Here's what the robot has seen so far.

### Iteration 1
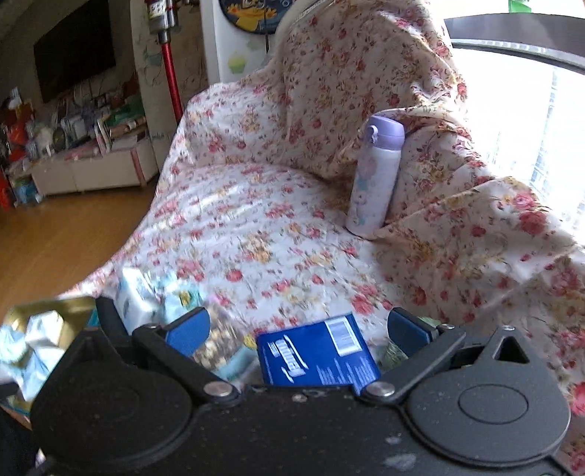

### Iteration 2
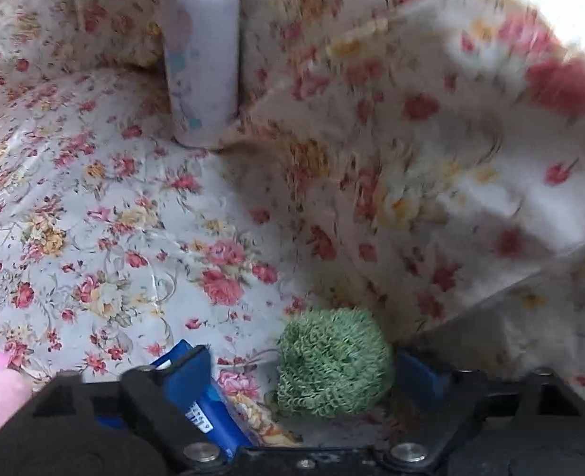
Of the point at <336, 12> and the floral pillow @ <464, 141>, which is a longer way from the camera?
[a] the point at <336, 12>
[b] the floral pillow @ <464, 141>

[a]

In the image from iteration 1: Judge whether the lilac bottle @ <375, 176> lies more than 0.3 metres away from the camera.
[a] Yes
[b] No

[a]

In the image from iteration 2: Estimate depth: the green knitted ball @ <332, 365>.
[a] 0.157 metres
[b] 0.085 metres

[a]

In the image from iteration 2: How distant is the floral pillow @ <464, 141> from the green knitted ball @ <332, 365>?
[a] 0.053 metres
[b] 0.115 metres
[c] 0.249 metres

[b]

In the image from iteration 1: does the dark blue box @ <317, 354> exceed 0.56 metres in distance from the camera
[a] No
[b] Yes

[a]

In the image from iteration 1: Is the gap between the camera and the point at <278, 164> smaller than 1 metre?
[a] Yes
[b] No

[a]

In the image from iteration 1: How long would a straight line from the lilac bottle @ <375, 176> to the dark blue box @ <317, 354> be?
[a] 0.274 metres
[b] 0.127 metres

[a]

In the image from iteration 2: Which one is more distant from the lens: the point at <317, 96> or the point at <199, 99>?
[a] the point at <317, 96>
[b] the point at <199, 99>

[b]

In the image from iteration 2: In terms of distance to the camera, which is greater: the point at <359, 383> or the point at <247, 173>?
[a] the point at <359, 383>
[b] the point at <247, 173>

[b]

